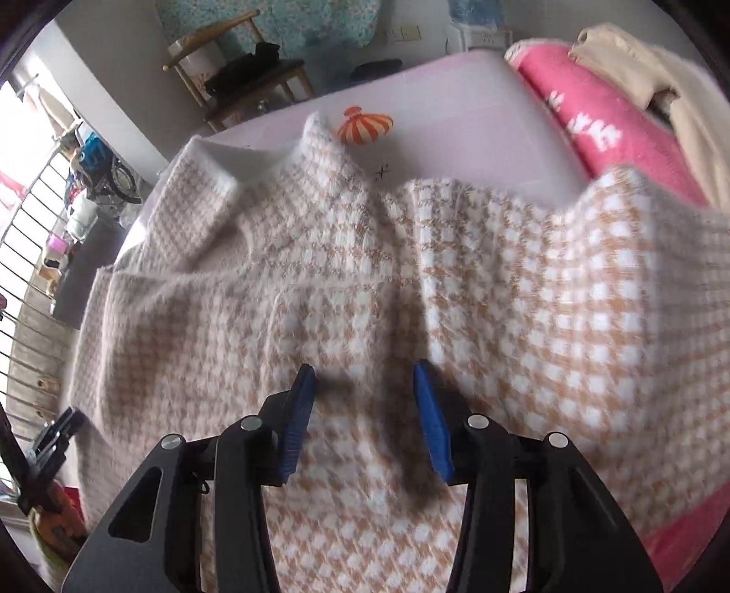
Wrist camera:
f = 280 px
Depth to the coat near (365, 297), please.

14.4 centimeters.

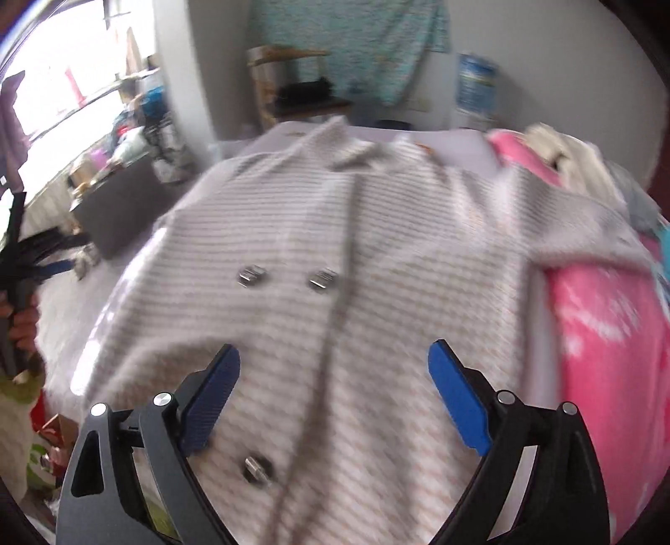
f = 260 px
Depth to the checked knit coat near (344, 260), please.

27.1 centimeters.

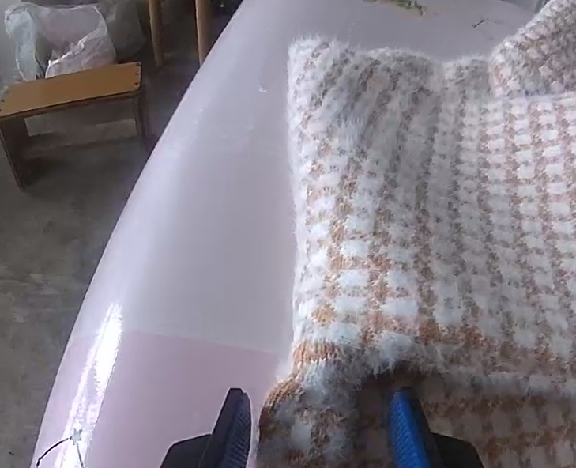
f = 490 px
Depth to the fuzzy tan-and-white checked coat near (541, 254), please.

15.2 centimeters.

